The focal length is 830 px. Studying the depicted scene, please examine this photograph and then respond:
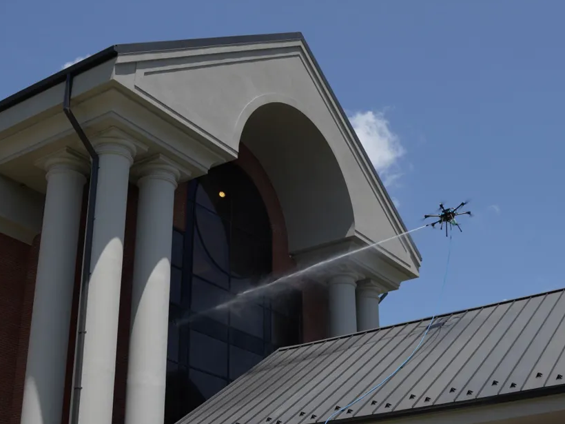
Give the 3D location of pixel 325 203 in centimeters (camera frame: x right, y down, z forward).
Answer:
(115, -24, 2208)

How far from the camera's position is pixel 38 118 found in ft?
52.7

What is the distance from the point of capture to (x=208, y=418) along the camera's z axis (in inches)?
480

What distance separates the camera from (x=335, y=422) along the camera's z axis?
9.96 m

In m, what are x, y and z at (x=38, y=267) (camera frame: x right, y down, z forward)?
(-4.49, 1.02, 15.38)

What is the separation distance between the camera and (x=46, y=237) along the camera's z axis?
1559 cm

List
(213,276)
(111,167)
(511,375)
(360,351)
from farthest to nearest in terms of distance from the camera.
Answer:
(213,276)
(111,167)
(360,351)
(511,375)

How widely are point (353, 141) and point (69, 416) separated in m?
11.5

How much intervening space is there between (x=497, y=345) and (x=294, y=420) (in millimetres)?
2793

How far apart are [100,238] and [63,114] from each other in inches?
106

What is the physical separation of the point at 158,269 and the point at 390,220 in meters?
9.84

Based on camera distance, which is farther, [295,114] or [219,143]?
[295,114]

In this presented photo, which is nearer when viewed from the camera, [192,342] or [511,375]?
[511,375]

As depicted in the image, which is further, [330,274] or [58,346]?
[330,274]

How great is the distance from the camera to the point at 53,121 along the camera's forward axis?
1601 centimetres

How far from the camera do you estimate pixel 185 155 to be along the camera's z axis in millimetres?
16606

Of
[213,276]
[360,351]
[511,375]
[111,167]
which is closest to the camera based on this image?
[511,375]

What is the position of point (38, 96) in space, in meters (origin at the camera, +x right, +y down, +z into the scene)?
(-4.71, -2.22, 16.10)

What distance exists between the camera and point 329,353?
13.6 metres

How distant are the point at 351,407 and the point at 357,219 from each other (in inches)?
465

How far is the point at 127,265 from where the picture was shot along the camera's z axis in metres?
16.8

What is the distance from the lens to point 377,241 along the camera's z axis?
891 inches

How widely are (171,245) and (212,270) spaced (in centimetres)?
181
